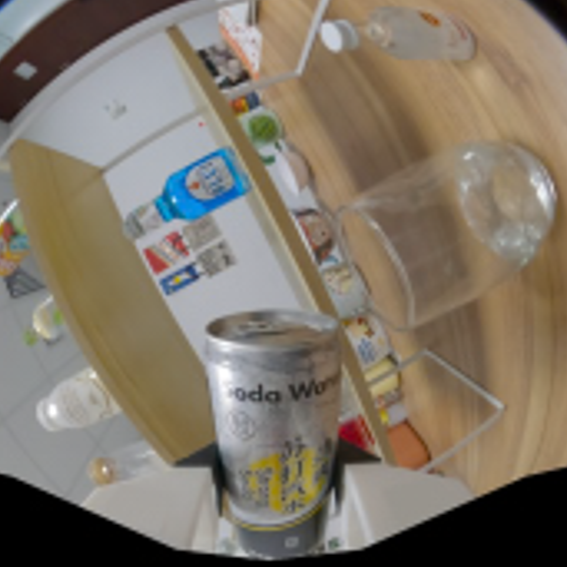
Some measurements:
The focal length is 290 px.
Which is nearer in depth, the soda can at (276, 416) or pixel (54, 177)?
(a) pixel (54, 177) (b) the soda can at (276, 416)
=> (b) the soda can at (276, 416)
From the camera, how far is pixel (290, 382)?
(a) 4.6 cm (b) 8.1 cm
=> (b) 8.1 cm
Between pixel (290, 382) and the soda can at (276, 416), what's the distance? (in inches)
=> 0.5 in.
